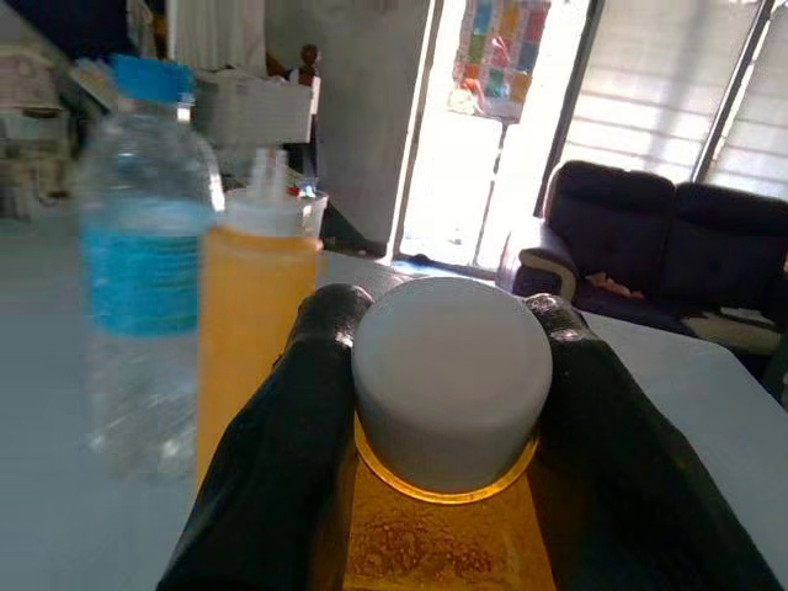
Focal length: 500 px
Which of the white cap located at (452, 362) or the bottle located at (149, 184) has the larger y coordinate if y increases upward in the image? the bottle
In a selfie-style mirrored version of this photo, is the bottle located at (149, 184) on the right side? yes
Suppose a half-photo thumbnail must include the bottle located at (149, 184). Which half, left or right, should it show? left
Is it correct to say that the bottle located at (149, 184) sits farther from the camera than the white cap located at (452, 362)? yes
